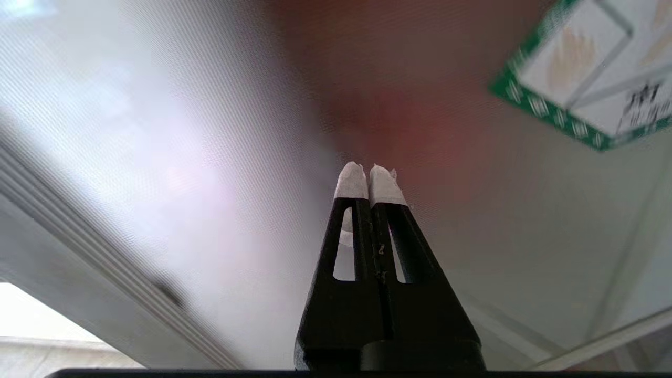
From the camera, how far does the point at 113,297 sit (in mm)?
411

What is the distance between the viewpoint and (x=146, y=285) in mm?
423

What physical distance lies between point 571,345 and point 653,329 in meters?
0.126

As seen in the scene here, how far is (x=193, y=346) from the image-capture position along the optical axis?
500mm

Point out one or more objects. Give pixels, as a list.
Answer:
- green-bordered sticker [587, 74]

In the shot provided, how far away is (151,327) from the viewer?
17.97 inches

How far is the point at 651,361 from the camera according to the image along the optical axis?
2.024ft

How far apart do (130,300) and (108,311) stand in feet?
0.116

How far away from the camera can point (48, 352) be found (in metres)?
1.773

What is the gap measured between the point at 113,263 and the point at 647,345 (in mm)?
845

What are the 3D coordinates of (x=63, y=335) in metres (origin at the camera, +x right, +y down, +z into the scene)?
(-1.297, 0.690, 1.600)

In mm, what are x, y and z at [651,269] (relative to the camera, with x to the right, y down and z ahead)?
(424, 108, 458)

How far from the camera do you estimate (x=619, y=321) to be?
1.865ft

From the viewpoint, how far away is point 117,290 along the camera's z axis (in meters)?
0.406
